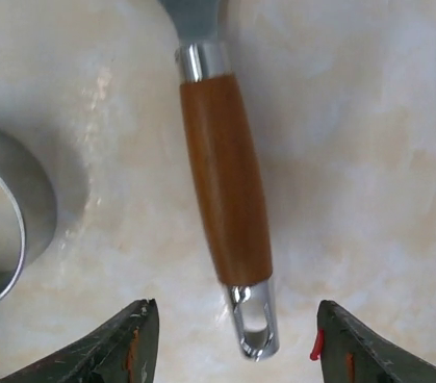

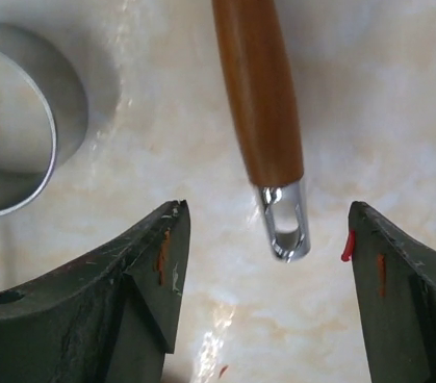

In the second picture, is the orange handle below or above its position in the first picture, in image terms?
Above.
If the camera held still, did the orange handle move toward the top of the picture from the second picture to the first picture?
No.
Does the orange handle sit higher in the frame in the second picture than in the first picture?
Yes.
